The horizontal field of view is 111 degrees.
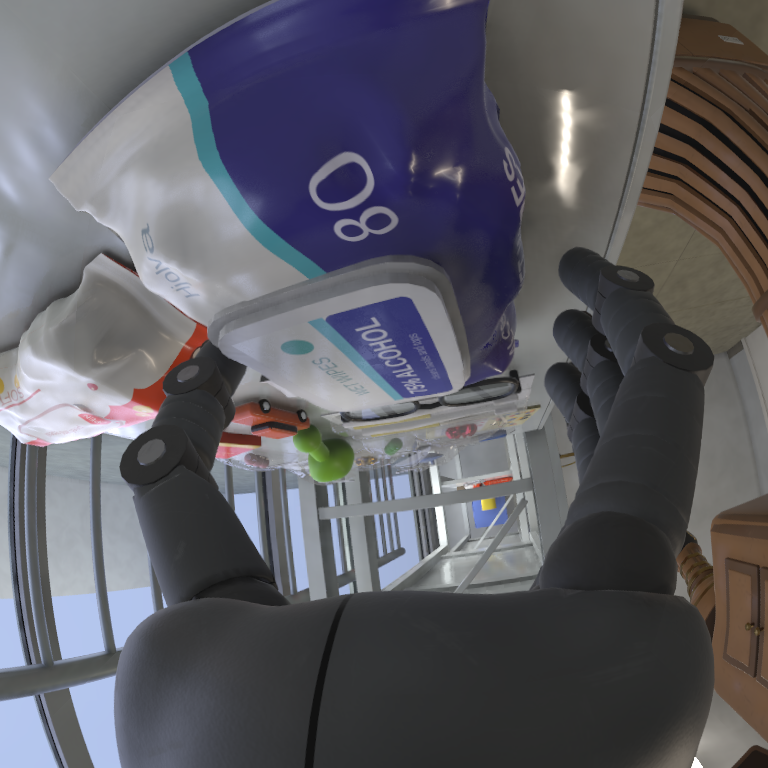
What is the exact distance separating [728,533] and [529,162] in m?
0.580

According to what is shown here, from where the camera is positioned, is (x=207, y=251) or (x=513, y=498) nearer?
(x=207, y=251)

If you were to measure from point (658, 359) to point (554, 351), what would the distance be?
208mm

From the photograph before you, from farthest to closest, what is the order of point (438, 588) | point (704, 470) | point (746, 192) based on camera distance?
point (704, 470)
point (438, 588)
point (746, 192)

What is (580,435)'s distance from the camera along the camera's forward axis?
4.52 inches

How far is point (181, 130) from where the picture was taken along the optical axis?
6.1 centimetres

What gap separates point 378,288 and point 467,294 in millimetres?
30

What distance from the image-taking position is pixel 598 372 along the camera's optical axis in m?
0.101

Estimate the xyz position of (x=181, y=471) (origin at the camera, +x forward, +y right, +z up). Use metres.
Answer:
(0.083, -0.048, -0.021)

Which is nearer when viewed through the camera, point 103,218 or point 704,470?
point 103,218

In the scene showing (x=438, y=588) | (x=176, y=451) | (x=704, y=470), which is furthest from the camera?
(x=704, y=470)

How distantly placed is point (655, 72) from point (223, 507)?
154mm

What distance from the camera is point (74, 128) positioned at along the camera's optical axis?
62mm

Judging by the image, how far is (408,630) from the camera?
0.104 feet

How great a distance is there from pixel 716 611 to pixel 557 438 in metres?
2.786

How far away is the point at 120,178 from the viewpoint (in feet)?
0.223

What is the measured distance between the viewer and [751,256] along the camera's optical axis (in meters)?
0.404

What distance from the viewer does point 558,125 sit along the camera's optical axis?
8.5 cm

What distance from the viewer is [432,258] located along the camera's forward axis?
0.082 m

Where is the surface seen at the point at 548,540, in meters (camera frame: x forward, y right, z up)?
(0.549, 0.257, -0.245)

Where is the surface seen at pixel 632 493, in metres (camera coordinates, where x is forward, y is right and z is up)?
(0.042, 0.032, -0.014)

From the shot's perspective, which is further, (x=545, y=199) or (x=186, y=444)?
(x=545, y=199)

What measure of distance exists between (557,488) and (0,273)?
814 mm
